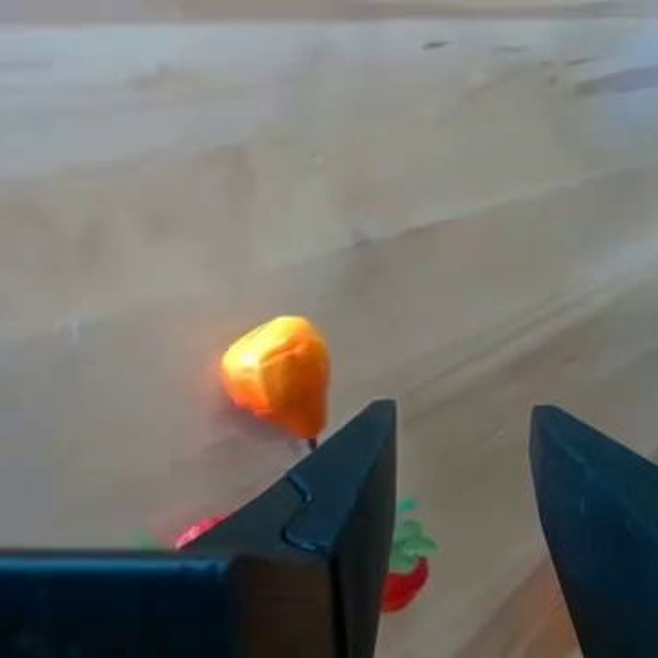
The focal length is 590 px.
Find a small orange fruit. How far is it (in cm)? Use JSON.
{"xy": [276, 362], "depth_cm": 16.5}
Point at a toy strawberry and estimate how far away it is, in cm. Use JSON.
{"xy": [413, 547], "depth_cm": 18.8}
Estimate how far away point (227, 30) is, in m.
0.208
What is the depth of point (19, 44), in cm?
17.1
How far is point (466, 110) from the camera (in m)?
0.266
